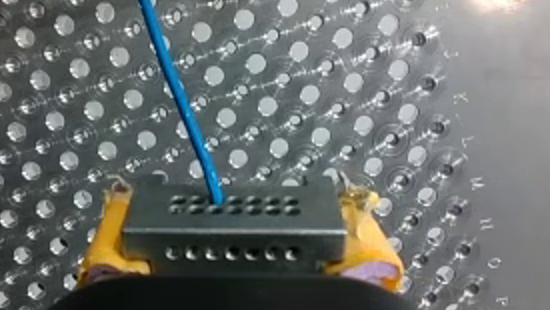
What's the depth to the spot at column 75, row 47 in cm? Just the number.
28.3
For this image, determine the depth of the spot at column 9, row 221. Give it in cm. Just the number.
29.6
Quick one: depth of the spot at column 431, row 129 in cm? Just the number.
30.5
Could you tell me how far apart the spot at column 431, row 129 and the spot at column 9, row 221 really are in cm? Just the number.
21.6
For this image, determine the depth of the spot at column 197, row 29. Give it in cm. Just the number.
28.4
Looking at this photo, what's the depth of the spot at column 419, row 89 in cm? Just the number.
30.2
